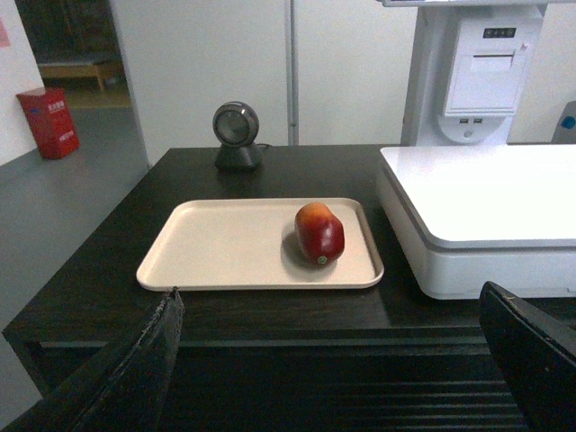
Please report the distance between the lens and the surface at 250,265. Report lengths in cm. Round it. Leave out the unit.
46

What's the distance from my viewpoint to the beige tray @ 225,247? Report lengths in cm. Round it. Leave out the unit.
50

What's the camera's distance to the dark red mango @ 319,234? Report lengths in cm. Round it. Leave out the unit.
44

Can you tell if the round black barcode scanner @ 237,135 is more than 100 cm away from the camera?
No

Given the surface at 499,350 and the surface at 279,293, return the one farther from the camera.
surface at 279,293

